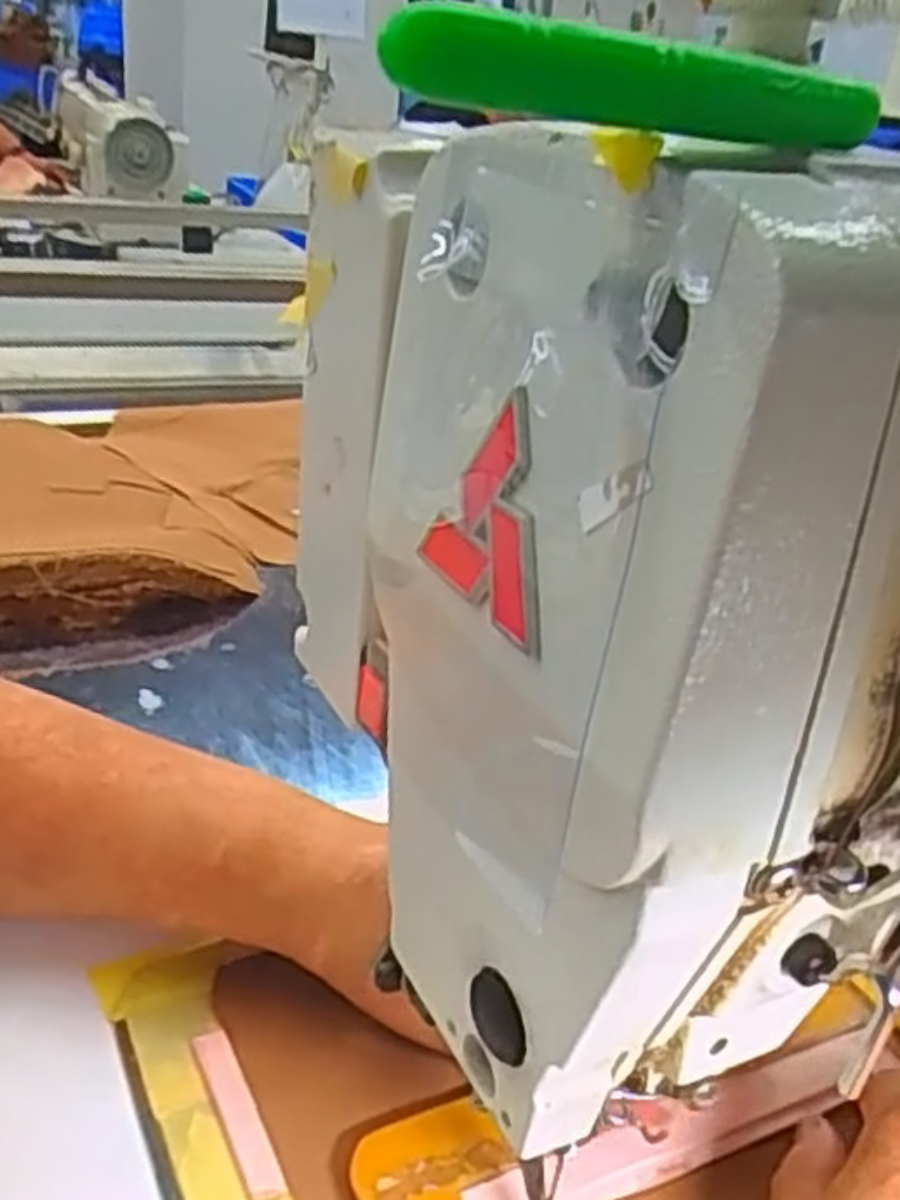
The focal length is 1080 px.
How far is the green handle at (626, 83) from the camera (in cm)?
12.2
